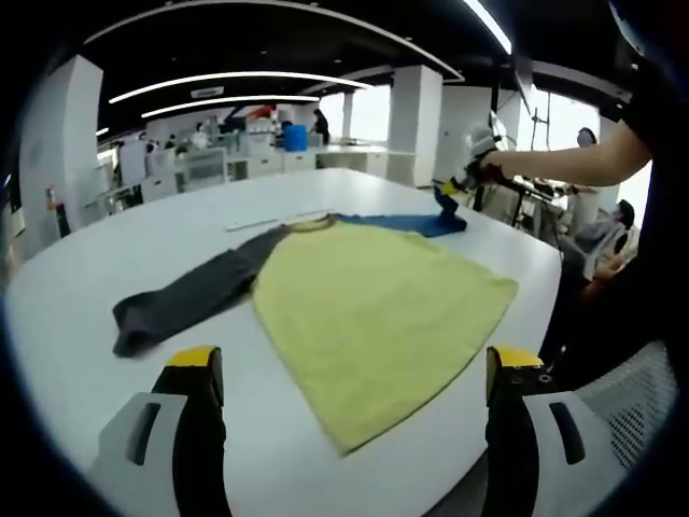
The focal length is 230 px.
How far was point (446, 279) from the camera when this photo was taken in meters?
0.348

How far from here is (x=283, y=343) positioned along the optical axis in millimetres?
230

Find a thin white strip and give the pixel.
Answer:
(264, 223)

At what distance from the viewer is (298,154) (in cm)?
234.0

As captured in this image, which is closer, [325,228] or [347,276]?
[347,276]

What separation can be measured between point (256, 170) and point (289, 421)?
237.0cm

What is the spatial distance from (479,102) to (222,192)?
5071 millimetres

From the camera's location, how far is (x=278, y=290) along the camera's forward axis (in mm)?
306

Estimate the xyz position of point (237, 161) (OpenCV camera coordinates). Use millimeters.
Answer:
(-1198, -959, 1995)

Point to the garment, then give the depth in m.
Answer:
(377,312), 0.280 m

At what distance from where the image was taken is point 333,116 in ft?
19.136

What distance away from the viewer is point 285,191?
2.563 ft

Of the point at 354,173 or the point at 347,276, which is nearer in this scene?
the point at 347,276

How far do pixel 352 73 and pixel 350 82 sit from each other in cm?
32.2

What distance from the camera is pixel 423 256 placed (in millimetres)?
408

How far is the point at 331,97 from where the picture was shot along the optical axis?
566.2 centimetres

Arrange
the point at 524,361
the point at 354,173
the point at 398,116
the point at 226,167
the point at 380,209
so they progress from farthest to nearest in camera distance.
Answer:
the point at 398,116, the point at 226,167, the point at 354,173, the point at 380,209, the point at 524,361

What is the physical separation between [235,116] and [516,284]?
6.505 meters

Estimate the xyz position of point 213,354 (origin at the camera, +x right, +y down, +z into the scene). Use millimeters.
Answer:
(-68, 49, 88)
